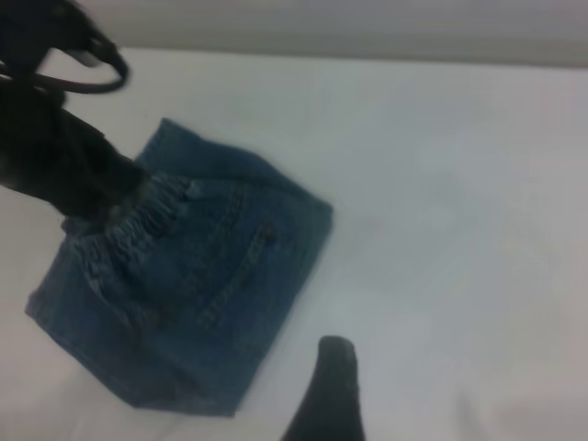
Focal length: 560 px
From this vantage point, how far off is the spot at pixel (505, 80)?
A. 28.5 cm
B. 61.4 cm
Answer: B
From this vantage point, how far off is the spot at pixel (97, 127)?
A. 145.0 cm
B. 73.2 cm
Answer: B
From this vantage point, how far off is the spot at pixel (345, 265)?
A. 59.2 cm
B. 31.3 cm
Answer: A
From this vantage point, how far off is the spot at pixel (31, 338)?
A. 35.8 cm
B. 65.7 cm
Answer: B
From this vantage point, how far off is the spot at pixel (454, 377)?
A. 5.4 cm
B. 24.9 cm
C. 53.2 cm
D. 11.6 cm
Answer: C
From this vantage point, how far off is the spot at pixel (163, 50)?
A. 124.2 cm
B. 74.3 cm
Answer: B
